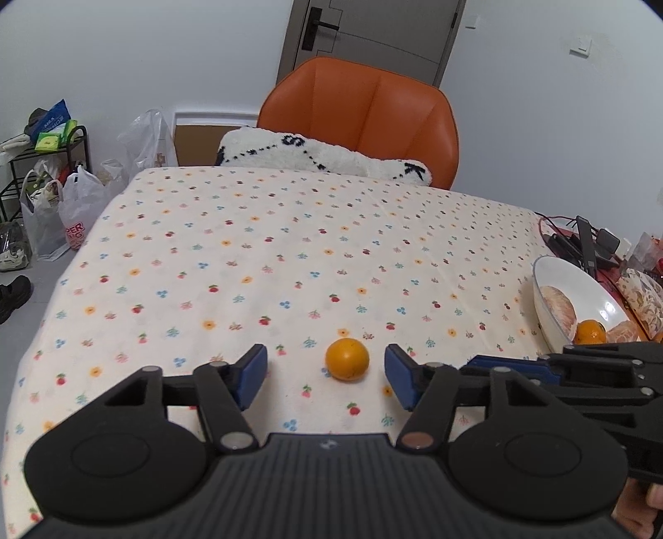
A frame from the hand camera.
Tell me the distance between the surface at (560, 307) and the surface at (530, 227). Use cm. About 26.6 cm
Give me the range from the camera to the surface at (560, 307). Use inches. About 9.7 in
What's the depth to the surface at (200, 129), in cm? About 126.2 cm
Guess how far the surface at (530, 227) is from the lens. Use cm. About 45.3 cm
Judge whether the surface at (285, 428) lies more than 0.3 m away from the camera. No
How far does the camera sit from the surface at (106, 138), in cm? About 117.2 cm
